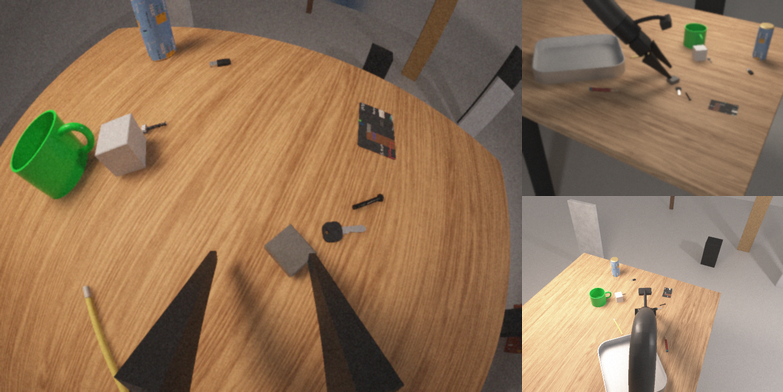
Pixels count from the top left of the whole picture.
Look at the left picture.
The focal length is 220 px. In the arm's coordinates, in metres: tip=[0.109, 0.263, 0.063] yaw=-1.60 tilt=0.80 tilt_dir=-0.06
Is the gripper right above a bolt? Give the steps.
Bolt: pixel (369, 202)
Going straight down, the gripper lands at: (261, 260)
Error right in the image ~ 0.105 m
Error up in the image ~ 0.055 m
Image right, in the arm's axes = (cos(yaw), sin(yaw)) = (cos(-1.60), sin(-1.60)) = (-0.029, -1.000)
Image up, in the arm's axes = (-sin(yaw), cos(yaw)) = (1.000, -0.029)
Move = error right * image right + error up * image up = 0.105 * (-0.029, -1.000) + 0.055 * (1.000, -0.029) = (0.052, -0.107) m
Target = tip + move = (0.109, 0.263) + (0.052, -0.107) = (0.161, 0.156) m
Length of the move = sqrt(0.052**2 + (-0.107)**2) = 0.119 m
Lined up (within 0.02 m)? 0.119 >= 0.02, so no
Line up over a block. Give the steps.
Block: pixel (289, 250)
Going straight down, the gripper lands at: (261, 260)
Error right in the image ~ 0.022 m
Error up in the image ~ 0.007 m
Image right, in the arm's axes = (cos(yaw), sin(yaw)) = (cos(-1.60), sin(-1.60)) = (-0.029, -1.000)
Image up, in the arm's axes = (-sin(yaw), cos(yaw)) = (1.000, -0.029)
Move = error right * image right + error up * image up = 0.022 * (-0.029, -1.000) + 0.007 * (1.000, -0.029) = (0.006, -0.022) m
Target = tip + move = (0.109, 0.263) + (0.006, -0.022) = (0.115, 0.241) m
Length of the move = sqrt(0.006**2 + (-0.022)**2) = 0.023 m
Lined up before the move (within 0.02 m)? 0.023 >= 0.02, so no
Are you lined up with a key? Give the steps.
Key: pixel (338, 231)
Going straight down, the gripper lands at: (261, 260)
Error right in the image ~ 0.069 m
Error up in the image ~ 0.026 m
Image right, in the arm's axes = (cos(yaw), sin(yaw)) = (cos(-1.60), sin(-1.60)) = (-0.029, -1.000)
Image up, in the arm's axes = (-sin(yaw), cos(yaw)) = (1.000, -0.029)
Move = error right * image right + error up * image up = 0.069 * (-0.029, -1.000) + 0.026 * (1.000, -0.029) = (0.024, -0.070) m
Target = tip + move = (0.109, 0.263) + (0.024, -0.070) = (0.133, 0.193) m
Length of the move = sqrt(0.024**2 + (-0.070)**2) = 0.074 m
Lined up (within 0.02 m)? 0.074 >= 0.02, so no
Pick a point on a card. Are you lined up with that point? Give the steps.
Card: pixel (376, 131)
Going straight down, the gripper lands at: (261, 260)
Error right in the image ~ 0.143 m
Error up in the image ~ 0.156 m
Image right, in the arm's axes = (cos(yaw), sin(yaw)) = (cos(-1.60), sin(-1.60)) = (-0.029, -1.000)
Image up, in the arm's axes = (-sin(yaw), cos(yaw)) = (1.000, -0.029)
Move = error right * image right + error up * image up = 0.143 * (-0.029, -1.000) + 0.156 * (1.000, -0.029) = (0.152, -0.148) m
Target = tip + move = (0.109, 0.263) + (0.152, -0.148) = (0.261, 0.115) m
Length of the move = sqrt(0.152**2 + (-0.148)**2) = 0.212 m
Lined up (within 0.02 m)? 0.212 >= 0.02, so no
